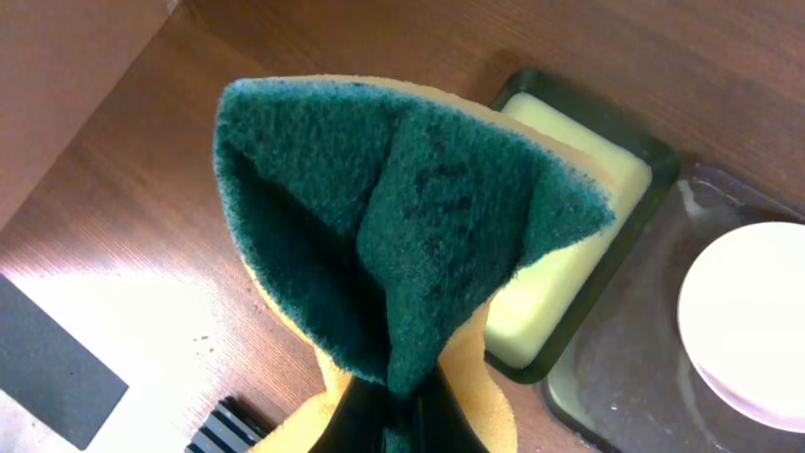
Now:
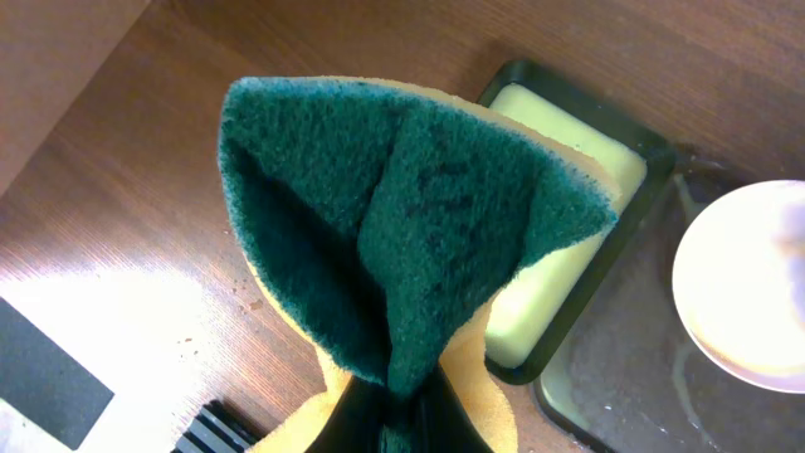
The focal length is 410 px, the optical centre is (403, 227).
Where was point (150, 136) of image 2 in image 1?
[169, 140]
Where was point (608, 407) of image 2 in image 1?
[614, 407]
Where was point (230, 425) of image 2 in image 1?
[245, 421]
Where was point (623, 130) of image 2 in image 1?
[628, 137]
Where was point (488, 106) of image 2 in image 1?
[497, 113]
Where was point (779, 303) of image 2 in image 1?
[782, 307]
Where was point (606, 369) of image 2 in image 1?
[612, 370]
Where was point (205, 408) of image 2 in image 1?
[220, 404]
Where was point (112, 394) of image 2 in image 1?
[126, 387]
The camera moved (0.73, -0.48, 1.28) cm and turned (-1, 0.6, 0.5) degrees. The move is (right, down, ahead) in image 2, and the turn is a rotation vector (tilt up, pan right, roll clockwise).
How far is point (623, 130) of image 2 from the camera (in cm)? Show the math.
In image 1: (628, 137)
Lens distortion: small
With the camera's turn undone = (628, 137) rotated by (1, -0.6, -0.5) degrees = (623, 128)
Parallax in y = 128 − 130 = -2 px, too small to triangulate
Depth by eye ≈ 41.0 cm
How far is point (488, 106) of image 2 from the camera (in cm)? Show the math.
In image 1: (497, 113)
Lens distortion: small
With the camera's turn undone = (497, 113) rotated by (1, -0.6, -0.5) degrees = (492, 105)
Parallax in x = 492 − 488 = 4 px, too small to triangulate
Depth by eye ≈ 43.5 cm
